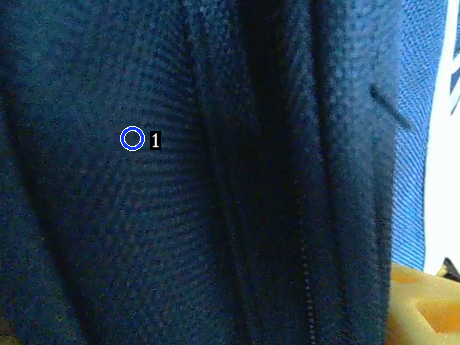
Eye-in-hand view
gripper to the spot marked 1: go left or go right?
left
